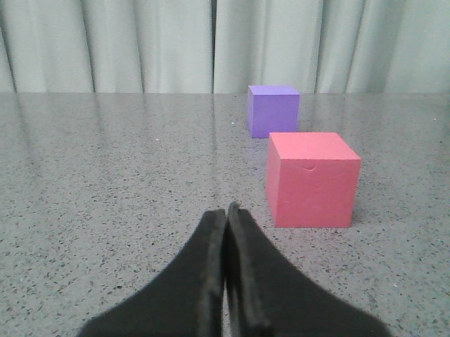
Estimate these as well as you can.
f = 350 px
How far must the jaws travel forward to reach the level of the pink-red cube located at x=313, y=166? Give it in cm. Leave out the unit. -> 13.9
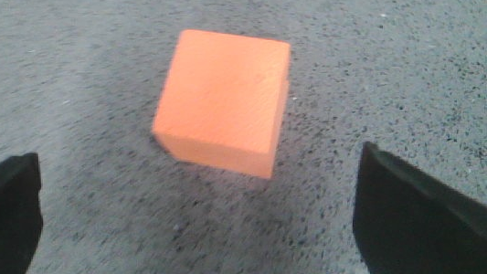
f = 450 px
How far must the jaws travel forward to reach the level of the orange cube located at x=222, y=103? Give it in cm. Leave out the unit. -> 10.5
